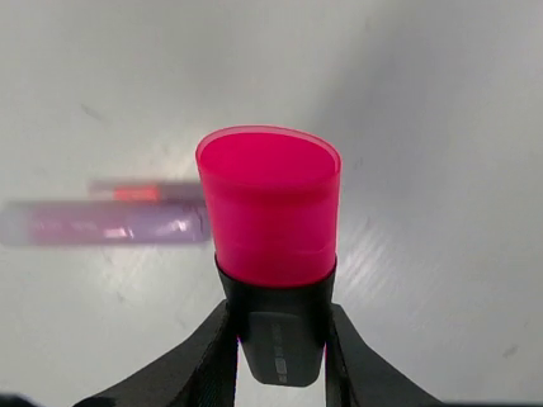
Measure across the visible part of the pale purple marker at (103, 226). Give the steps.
Actual span ≈ 2.4 cm
Edge pixels: (103, 202), (103, 244)
Apparent span = 244 - 202 = 42 px
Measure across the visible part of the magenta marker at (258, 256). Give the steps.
Actual span ≈ 2.7 cm
Edge pixels: (216, 256), (335, 256)
Apparent span = 335 - 216 = 119 px
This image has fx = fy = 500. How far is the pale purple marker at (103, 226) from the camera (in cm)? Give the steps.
Distance from the camera = focal length * actual span / apparent span = 500 * 2.4 / 42 = 28.6 cm
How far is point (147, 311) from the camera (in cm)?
30.1
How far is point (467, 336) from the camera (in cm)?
32.1
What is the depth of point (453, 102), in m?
0.288
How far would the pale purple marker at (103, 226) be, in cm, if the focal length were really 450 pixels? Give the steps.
Distance from the camera = focal length * actual span / apparent span = 450 * 2.4 / 42 = 25.7 cm
